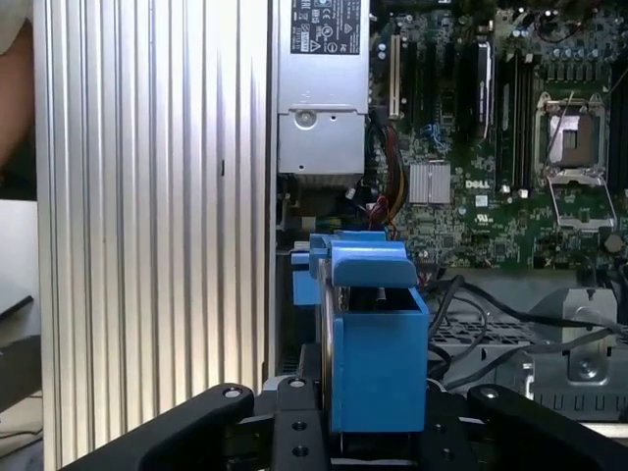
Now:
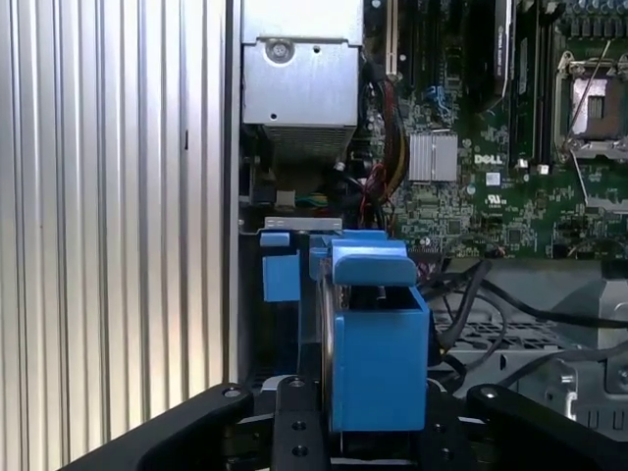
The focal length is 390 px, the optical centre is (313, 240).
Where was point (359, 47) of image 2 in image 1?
[365, 114]
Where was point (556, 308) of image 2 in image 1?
[533, 310]
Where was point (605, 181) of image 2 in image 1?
[578, 202]
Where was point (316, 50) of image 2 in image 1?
[333, 117]
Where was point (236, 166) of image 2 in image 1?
[274, 202]
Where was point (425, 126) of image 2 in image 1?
[423, 156]
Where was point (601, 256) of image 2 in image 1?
[575, 266]
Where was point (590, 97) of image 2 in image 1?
[564, 131]
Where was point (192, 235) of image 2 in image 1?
[228, 248]
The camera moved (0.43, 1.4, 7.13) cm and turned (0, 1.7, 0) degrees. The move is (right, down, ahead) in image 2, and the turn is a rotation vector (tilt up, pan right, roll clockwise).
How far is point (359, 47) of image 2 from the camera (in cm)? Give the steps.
Match in image 1: (365, 114)
Lens distortion: small
Corrected for the turn = (365, 114) rotated by (0, -1.7, 0) degrees = (353, 114)
Shift in y = 114 - 47 = 67 px
Pixels from centre = 114 - 240 = -126 px
Depth = (focal length * move down - pixels from centre * move ahead) / shift = (390 * 1.4 - (-126) * 7.13) / 67 = (546 - (-898.38)) / 67 = 1444.38 / 67 = 21.6 cm
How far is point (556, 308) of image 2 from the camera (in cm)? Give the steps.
Match in image 1: (533, 310)
Lens distortion: small
Corrected for the turn = (533, 310) rotated by (0, -1.7, 0) degrees = (518, 309)
Shift in x = 518 - 556 = -38 px
Pixels from centre = 518 - 313 = 205 px
Depth = (focal length * move right - pixels from centre * move ahead) / shift = (390 * 0.43 - 205 * 7.13) / (-38) = (167.7 - 1461.65) / (-38) = -1293.95 / (-38) = 34.1 cm
